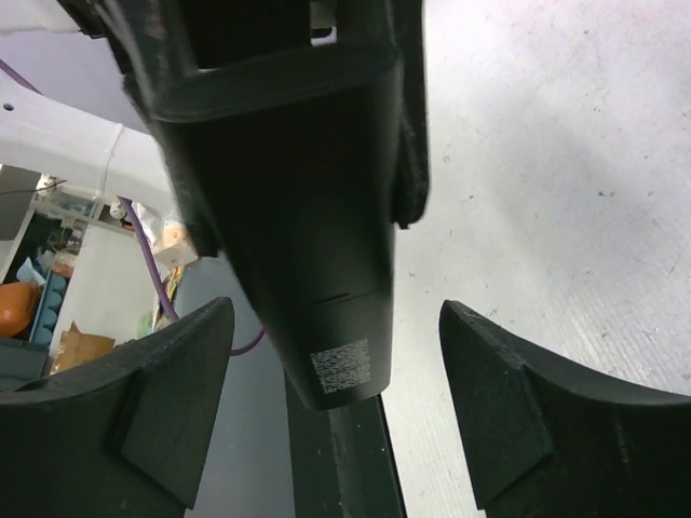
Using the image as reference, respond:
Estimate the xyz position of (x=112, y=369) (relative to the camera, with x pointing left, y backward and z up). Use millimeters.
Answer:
(46, -84, -22)

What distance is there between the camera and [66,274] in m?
2.58

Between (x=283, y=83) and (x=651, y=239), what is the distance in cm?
23.1

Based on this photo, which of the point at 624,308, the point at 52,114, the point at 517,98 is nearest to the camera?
the point at 624,308

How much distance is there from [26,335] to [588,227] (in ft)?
9.48

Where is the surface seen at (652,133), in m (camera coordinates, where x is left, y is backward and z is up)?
(-0.173, -0.235, 0.070)

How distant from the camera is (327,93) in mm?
63

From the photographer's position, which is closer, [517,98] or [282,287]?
[282,287]

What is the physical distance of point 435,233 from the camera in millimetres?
351

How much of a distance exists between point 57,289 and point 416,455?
2.82 m

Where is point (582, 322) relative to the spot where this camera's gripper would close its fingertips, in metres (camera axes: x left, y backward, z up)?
(-0.136, -0.086, -0.017)

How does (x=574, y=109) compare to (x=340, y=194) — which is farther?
(x=574, y=109)

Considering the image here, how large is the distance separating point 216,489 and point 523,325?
0.45 meters

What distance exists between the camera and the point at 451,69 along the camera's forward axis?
397mm

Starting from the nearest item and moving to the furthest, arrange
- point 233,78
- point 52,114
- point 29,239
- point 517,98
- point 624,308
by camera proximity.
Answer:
point 233,78
point 624,308
point 517,98
point 52,114
point 29,239

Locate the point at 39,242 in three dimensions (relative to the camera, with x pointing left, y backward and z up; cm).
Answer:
(189.1, -261.7, 9.5)

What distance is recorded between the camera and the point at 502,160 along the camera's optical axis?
31.6cm

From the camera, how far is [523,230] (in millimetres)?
284

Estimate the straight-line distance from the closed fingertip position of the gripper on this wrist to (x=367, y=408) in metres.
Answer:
0.23

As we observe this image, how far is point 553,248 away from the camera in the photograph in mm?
262

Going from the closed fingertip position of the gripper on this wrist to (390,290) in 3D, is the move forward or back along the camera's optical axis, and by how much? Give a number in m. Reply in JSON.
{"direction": "back", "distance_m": 0.034}

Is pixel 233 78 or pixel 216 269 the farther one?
pixel 216 269

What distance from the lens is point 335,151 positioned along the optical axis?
70mm

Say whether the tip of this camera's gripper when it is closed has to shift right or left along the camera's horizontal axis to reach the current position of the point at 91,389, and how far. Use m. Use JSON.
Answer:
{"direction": "left", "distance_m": 0.040}

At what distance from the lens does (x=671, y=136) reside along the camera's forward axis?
0.744 ft

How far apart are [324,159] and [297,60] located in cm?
1.6

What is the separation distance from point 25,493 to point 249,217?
51 millimetres
